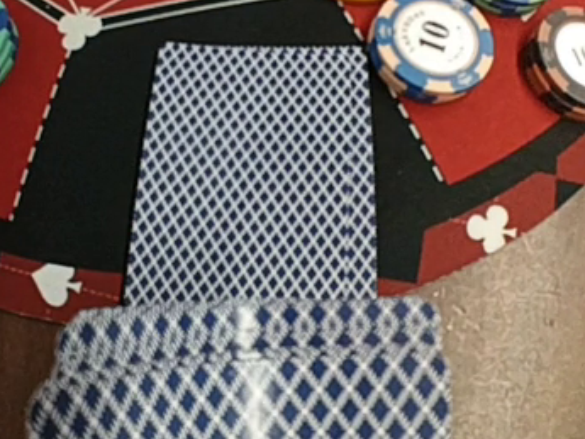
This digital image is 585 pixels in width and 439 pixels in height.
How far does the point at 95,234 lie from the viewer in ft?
0.537

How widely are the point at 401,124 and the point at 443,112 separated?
1.5 centimetres

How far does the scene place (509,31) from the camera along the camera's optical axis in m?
0.184

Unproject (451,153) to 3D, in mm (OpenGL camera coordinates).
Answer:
(50, 20, -173)

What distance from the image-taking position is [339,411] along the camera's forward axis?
0.069 m

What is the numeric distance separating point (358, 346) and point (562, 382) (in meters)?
0.120

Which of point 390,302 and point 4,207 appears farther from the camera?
point 4,207

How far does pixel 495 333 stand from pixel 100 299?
11.7 cm

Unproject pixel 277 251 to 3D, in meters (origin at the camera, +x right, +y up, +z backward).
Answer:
(-0.004, -0.009, -0.161)

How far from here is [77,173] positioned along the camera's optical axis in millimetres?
168

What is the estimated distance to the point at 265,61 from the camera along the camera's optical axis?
175 millimetres

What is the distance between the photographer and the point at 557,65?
17.1 cm

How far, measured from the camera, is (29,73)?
0.576 ft

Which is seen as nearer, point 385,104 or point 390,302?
point 390,302

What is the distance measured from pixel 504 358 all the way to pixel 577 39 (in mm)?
109

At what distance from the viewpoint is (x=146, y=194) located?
6.36 inches

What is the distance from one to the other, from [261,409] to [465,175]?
124 mm

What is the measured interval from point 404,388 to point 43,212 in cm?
13.2

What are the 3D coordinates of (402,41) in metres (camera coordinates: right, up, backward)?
(0.035, 0.055, -0.170)

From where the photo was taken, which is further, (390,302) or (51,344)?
(51,344)

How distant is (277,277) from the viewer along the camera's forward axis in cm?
15.9
